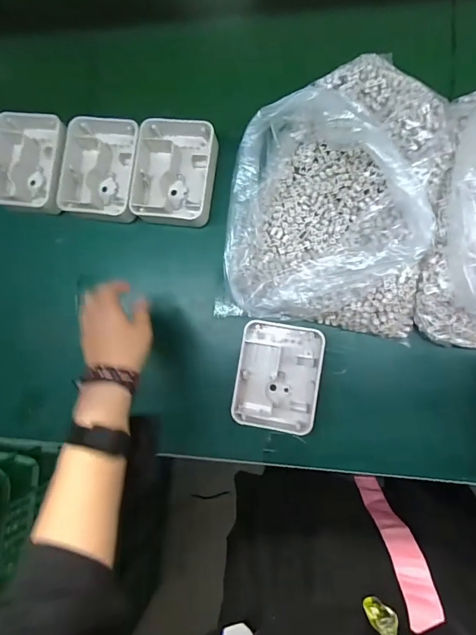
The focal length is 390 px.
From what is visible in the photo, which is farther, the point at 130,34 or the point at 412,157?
the point at 130,34

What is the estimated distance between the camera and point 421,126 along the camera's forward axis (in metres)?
0.433

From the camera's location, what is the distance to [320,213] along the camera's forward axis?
1.599 ft

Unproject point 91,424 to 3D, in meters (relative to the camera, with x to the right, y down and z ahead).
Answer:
(-0.133, 0.097, 0.353)

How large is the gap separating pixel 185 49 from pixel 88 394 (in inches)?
30.21

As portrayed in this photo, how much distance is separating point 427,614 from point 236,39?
0.991m

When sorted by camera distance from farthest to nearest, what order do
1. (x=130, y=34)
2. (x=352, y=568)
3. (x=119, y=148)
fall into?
(x=130, y=34) > (x=119, y=148) > (x=352, y=568)

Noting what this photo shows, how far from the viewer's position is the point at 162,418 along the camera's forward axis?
1.839 ft

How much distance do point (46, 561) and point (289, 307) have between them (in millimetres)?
333

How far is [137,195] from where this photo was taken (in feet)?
1.678

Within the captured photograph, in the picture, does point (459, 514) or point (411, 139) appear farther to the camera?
point (459, 514)

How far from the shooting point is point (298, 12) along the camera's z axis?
81.6 centimetres

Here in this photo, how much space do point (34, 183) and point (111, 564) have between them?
19.39 inches

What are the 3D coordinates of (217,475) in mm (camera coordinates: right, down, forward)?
(-30, 238, 589)

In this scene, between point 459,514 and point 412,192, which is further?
point 459,514

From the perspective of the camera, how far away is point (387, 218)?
45.7 centimetres

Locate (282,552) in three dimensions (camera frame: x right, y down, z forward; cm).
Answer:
(4.5, 24.0, 39.8)

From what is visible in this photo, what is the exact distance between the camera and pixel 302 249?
0.475 metres

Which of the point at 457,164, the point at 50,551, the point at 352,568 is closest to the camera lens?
the point at 50,551

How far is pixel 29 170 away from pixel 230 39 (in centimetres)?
54.7

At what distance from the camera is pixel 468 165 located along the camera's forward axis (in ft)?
1.337

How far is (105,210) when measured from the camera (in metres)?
0.526

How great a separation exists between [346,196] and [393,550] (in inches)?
15.46
